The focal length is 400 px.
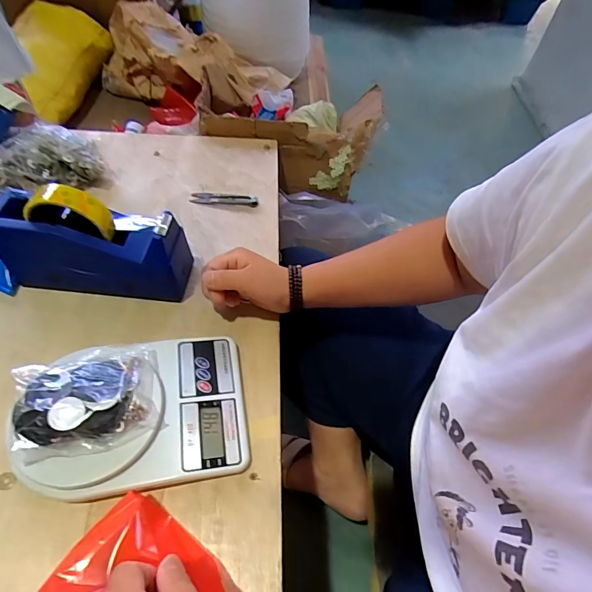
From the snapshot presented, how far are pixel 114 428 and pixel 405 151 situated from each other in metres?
1.308

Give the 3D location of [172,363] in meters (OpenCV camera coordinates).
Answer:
(-0.131, 0.074, 0.428)

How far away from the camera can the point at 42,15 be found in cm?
115.9

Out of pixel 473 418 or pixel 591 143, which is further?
pixel 473 418

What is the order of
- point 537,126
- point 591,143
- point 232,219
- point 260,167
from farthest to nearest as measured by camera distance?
point 537,126
point 260,167
point 232,219
point 591,143

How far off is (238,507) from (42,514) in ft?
0.578

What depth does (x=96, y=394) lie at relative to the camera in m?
0.364

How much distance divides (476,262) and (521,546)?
9.23 inches

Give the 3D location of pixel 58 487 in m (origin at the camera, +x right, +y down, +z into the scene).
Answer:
(-0.206, 0.167, 0.344)

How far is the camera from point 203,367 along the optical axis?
1.407 ft

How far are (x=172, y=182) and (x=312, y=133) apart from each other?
0.860 feet

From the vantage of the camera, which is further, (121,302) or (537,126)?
(537,126)

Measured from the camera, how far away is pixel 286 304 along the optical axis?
46.2 centimetres

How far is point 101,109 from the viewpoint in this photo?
121.7 centimetres

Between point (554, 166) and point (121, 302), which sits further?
point (121, 302)

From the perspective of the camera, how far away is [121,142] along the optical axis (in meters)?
0.683

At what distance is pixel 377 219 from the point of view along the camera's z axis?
2.312ft

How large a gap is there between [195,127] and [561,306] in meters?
0.830

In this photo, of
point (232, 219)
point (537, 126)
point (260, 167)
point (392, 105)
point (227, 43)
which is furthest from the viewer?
point (537, 126)

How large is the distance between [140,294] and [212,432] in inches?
8.06

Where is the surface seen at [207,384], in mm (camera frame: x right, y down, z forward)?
(-92, 94, 418)

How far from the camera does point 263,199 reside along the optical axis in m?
0.625

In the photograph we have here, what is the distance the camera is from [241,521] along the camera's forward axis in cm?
35.9
